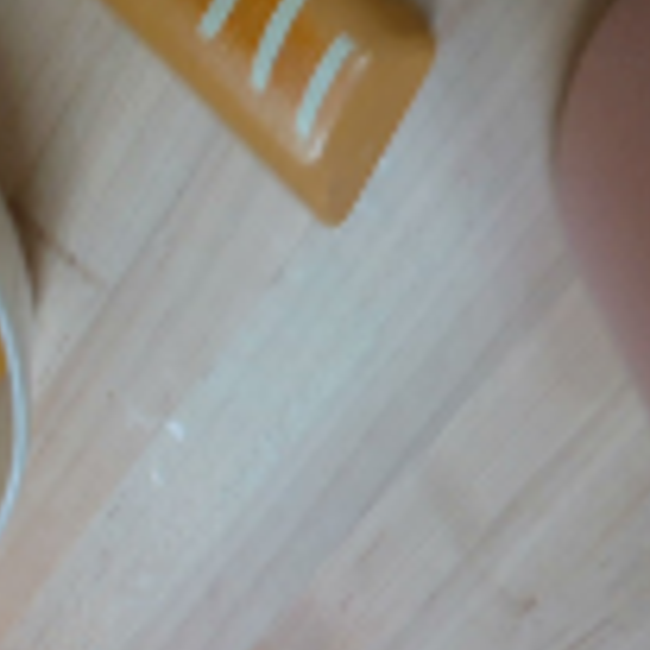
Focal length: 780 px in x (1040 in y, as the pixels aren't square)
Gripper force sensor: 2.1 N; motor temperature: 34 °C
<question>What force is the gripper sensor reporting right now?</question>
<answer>2.1 N</answer>
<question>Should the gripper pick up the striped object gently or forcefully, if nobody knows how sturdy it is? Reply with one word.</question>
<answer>Gently</answer>
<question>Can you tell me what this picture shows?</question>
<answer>A blurry close-up of a pale wood-grain surface with an orange-brown object bearing light stripes at the top, a white-rimmed item at the left edge and a pinkish-brown rounded shape at the right.</answer>
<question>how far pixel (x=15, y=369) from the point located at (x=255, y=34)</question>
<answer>9.7cm.</answer>
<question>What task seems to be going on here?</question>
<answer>Possibly handling tabletop objects; it's unclear</answer>
